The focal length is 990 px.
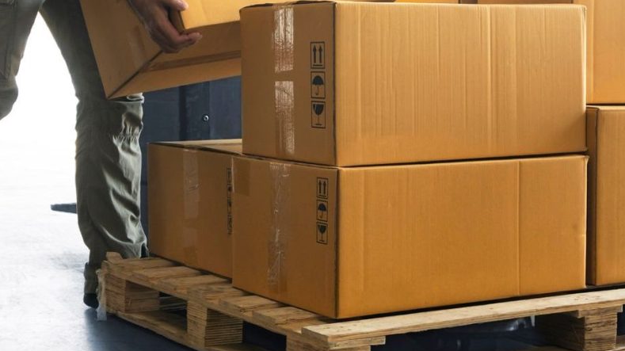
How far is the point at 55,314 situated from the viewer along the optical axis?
281 centimetres

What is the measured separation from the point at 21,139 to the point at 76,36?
7084mm

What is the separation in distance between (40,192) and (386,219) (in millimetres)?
4174

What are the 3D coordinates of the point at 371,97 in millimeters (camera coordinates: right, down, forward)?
(124, -163, 2068)

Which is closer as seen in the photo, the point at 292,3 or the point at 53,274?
the point at 292,3

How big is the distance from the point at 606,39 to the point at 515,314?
765 mm

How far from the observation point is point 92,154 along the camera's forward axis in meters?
3.02

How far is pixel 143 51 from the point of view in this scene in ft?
8.30

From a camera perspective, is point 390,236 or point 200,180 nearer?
point 390,236

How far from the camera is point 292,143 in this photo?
217 centimetres

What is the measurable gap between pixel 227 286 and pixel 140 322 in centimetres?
34

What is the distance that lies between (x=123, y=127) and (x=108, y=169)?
0.14 metres

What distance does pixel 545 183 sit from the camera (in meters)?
2.30

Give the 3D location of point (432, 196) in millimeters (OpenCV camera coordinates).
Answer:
(261, 47, 2160)

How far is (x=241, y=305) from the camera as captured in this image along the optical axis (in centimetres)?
223

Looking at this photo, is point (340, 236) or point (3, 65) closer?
point (340, 236)

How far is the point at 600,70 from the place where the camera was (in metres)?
2.46

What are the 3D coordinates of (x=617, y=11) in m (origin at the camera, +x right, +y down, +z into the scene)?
(0.76, -0.41, 2.47)

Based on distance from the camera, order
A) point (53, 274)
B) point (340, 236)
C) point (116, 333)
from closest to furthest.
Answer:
point (340, 236), point (116, 333), point (53, 274)

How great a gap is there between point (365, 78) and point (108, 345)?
38.4 inches

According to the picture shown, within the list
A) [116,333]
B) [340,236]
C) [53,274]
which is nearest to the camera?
[340,236]

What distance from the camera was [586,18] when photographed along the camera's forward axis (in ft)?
7.93

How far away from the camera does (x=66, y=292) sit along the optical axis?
3.11 m
